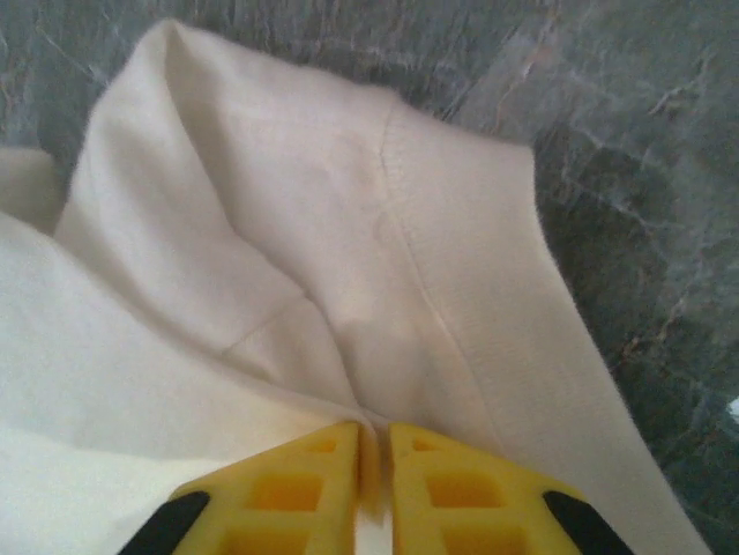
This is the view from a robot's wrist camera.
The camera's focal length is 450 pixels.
- How far back from the lens is the spot at pixel (316, 320)?
- about 3.7 inches
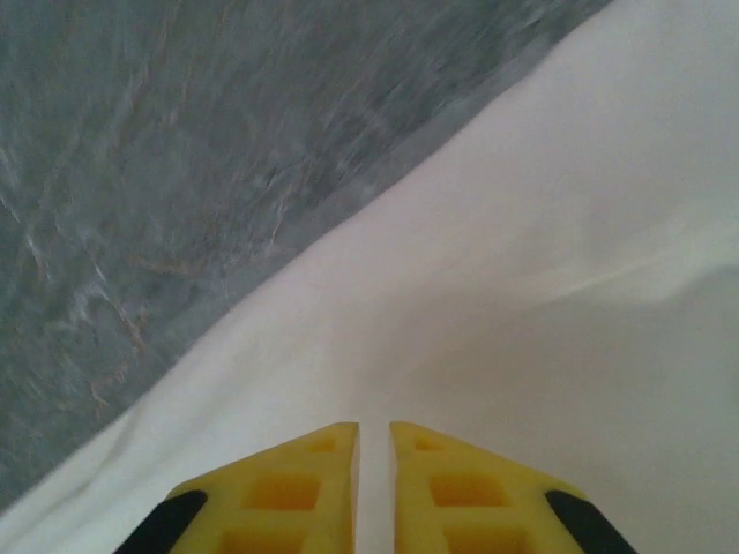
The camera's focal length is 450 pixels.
- How far back from the lens is the spot at pixel (422, 224)?
- about 4.8 inches
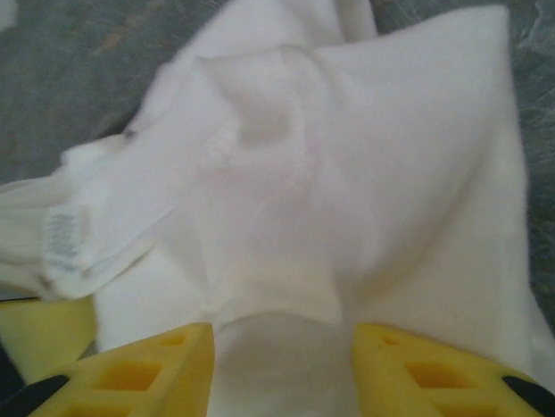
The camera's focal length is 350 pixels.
- How far back from the lens is the spot at pixel (302, 160)?
- about 3.8 inches
